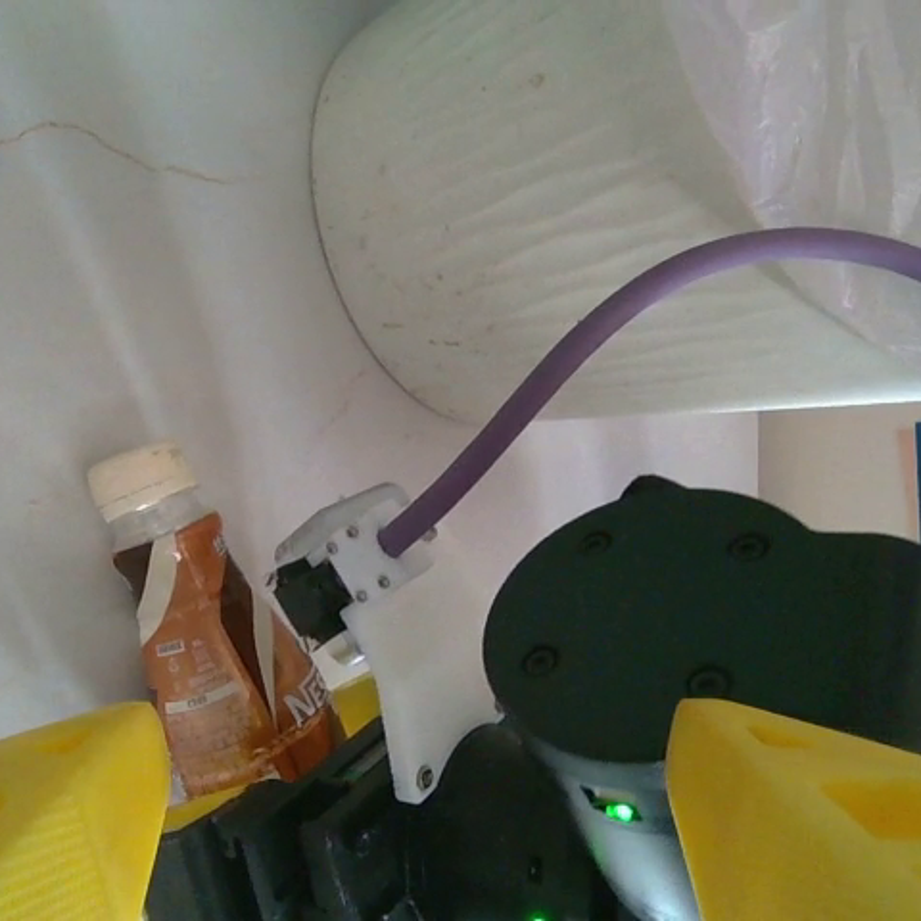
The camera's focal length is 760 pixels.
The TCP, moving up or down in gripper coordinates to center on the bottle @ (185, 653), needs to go 8.1 cm down.
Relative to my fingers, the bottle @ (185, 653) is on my left.
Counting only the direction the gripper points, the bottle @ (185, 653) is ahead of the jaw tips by 11.1 cm.
